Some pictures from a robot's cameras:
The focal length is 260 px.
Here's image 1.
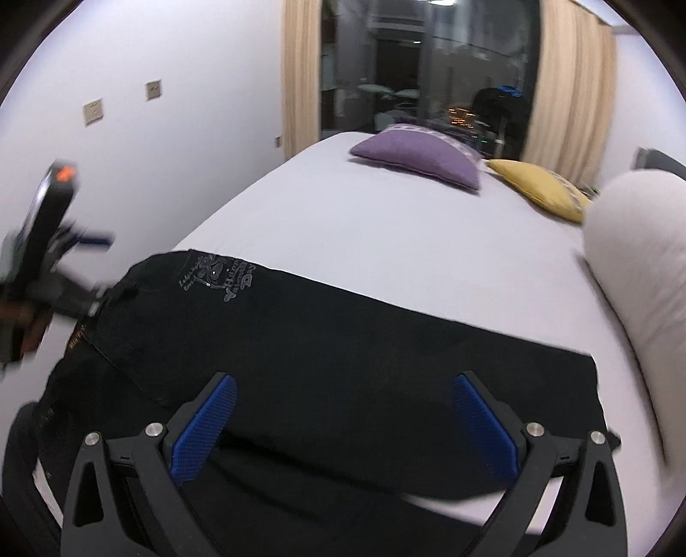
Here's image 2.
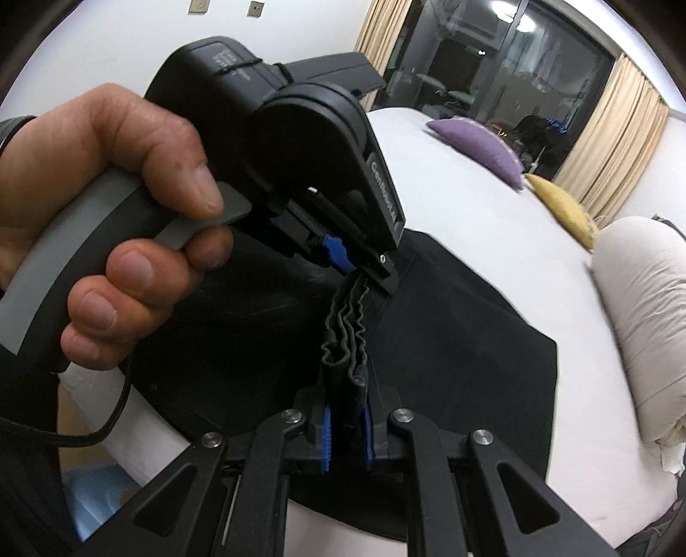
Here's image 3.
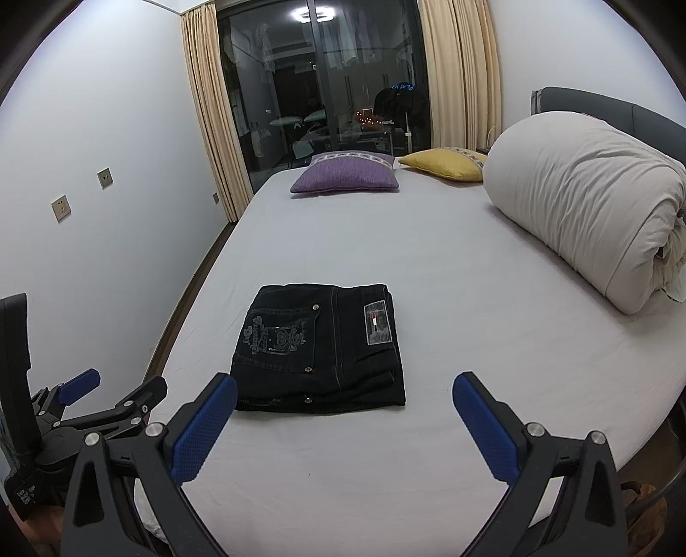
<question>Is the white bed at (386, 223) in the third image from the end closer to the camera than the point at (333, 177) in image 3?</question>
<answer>Yes.</answer>
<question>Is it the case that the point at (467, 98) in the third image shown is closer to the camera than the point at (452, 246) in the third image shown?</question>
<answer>No.</answer>
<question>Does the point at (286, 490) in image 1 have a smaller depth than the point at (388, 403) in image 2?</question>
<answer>No.</answer>
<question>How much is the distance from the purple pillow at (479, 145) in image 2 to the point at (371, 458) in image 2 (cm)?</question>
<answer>107.1 cm.</answer>
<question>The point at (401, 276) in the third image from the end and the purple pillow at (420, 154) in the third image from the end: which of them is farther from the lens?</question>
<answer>The purple pillow at (420, 154) in the third image from the end.</answer>
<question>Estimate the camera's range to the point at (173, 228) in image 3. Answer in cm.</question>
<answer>164.8 cm.</answer>
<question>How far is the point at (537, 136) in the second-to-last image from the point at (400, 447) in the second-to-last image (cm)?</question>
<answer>291.7 cm.</answer>
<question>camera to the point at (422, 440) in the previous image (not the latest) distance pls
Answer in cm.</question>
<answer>6.8 cm.</answer>
